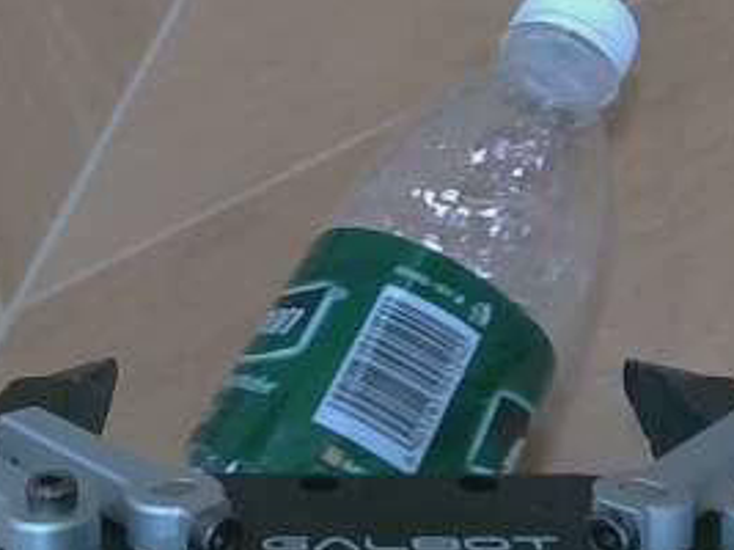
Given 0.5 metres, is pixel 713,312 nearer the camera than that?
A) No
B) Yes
B
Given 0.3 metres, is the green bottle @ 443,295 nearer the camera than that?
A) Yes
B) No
A
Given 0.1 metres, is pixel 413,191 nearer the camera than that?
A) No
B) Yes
A
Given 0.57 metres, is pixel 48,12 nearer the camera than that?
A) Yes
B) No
A
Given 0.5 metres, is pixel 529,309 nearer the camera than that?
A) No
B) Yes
B
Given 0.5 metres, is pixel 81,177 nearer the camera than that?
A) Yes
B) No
A
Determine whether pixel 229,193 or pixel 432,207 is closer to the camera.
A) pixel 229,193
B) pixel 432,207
B
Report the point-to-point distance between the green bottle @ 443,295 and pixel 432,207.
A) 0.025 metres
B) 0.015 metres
A
